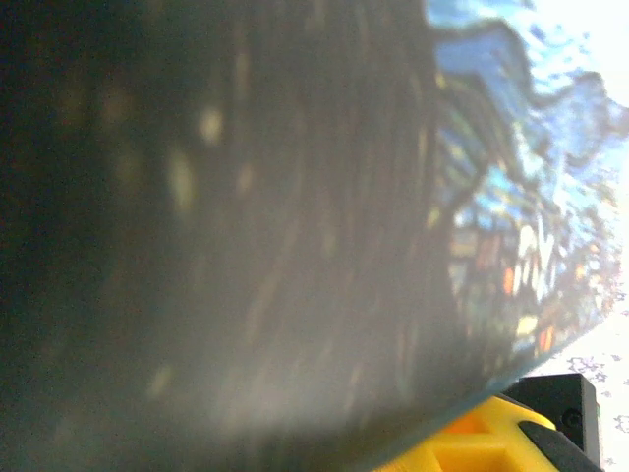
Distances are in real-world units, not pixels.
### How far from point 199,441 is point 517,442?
0.049 m

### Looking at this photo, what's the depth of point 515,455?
0.055 m

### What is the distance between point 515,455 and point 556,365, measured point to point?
0.610 m

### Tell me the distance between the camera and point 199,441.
0.031 m

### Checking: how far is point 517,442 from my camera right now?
0.057 m

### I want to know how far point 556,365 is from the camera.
0.553 m

